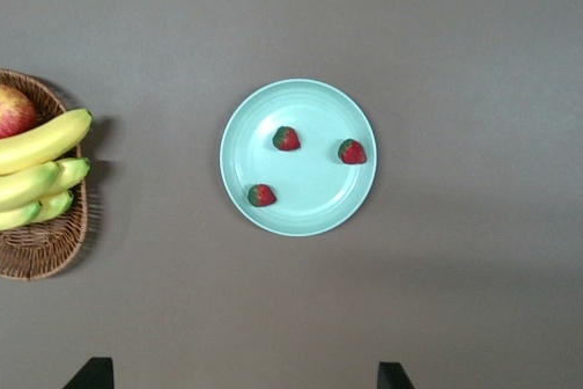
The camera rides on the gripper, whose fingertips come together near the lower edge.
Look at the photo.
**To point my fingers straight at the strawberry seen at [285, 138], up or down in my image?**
Up.

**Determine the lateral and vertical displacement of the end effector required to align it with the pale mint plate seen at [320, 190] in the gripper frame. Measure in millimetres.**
71 mm right, 61 mm up.

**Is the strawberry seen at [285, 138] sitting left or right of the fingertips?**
Right.

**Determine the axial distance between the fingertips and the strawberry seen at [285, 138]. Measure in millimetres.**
Approximately 410 mm.

